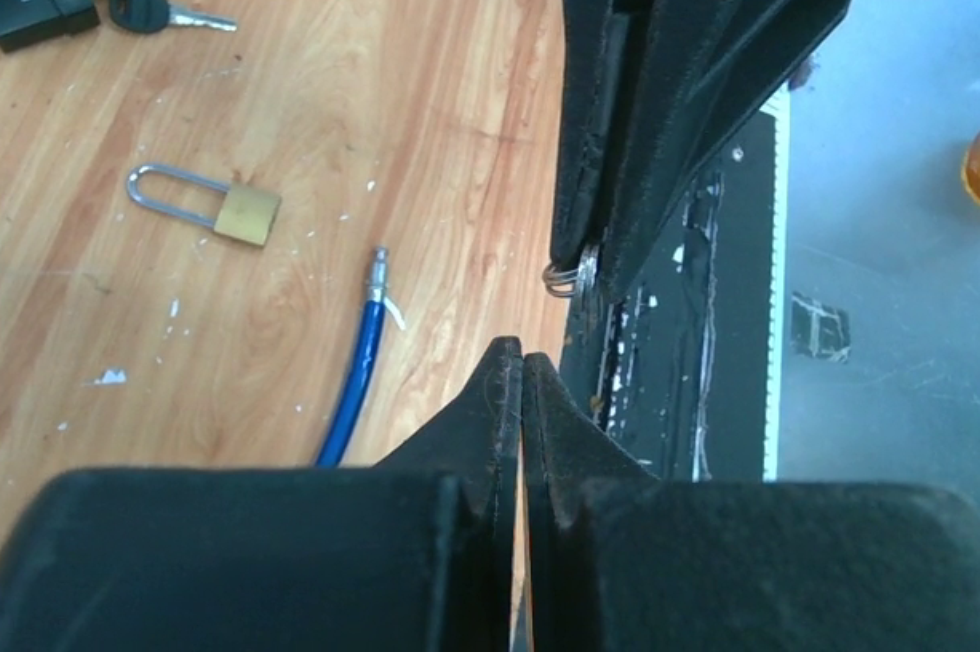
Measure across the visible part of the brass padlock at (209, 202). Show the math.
Actual size ~ 7.5 cm
Edge pixels: (127, 179), (272, 221)
Apparent size = sqrt((272 - 127)**2 + (221 - 179)**2) = 151 px
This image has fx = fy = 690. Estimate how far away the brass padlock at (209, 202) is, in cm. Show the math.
Distance from the camera = focal length * actual size / apparent size = 690 * 7.5 / 151 = 34.3 cm
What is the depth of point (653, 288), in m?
0.465
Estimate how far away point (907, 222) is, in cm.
59.3
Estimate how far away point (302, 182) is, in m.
0.388
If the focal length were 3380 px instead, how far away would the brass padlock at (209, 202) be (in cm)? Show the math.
Distance from the camera = focal length * actual size / apparent size = 3380 * 7.5 / 151 = 167.9 cm
